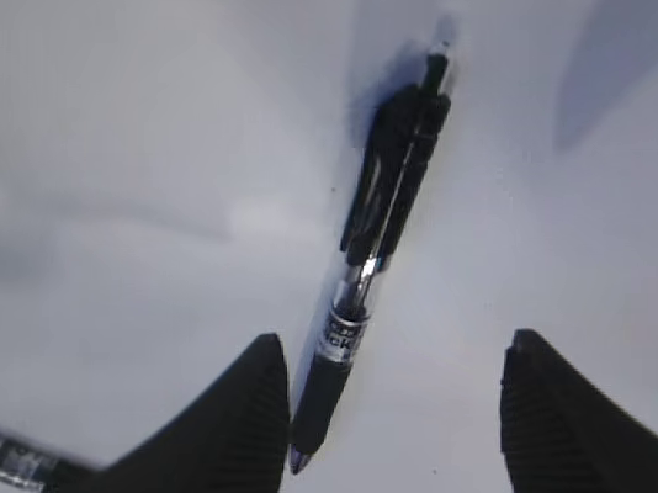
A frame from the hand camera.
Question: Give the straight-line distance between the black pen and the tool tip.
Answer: Around 41 millimeters.

